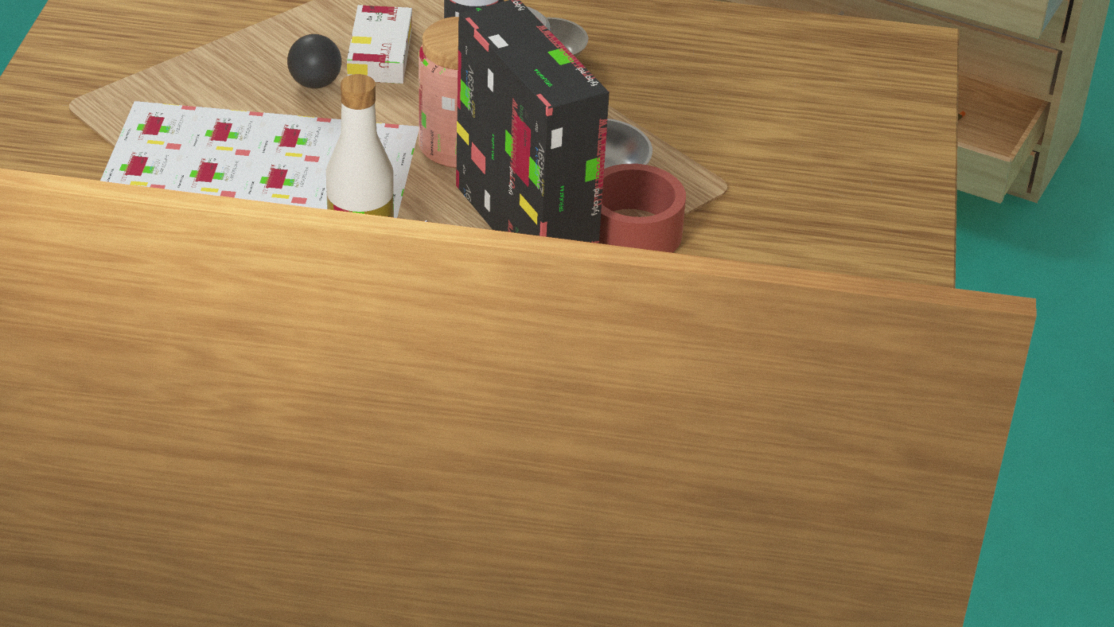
Prompt: How far is the box at pixel column 528, row 126 located from the ball at pixel column 314, row 61?
Response: 37 cm

Prompt: How far does the surface at column 585, row 186 sit from the surface at column 451, row 82?
Response: 20 cm

Prompt: What's the depth of the ball at pixel column 314, row 61 in this frame?
Response: 225 cm

Prompt: What's the 3D distance the surface at column 584, row 36 to the surface at column 1040, row 265?
Response: 148 cm

Prompt: What distance is the box at pixel column 528, row 126 from the camera at?
Response: 198 cm

Prompt: please estimate depth for the surface at column 451, row 82
Response: 212 cm

Prompt: The surface at column 212, row 184 — depth?
Response: 216 cm

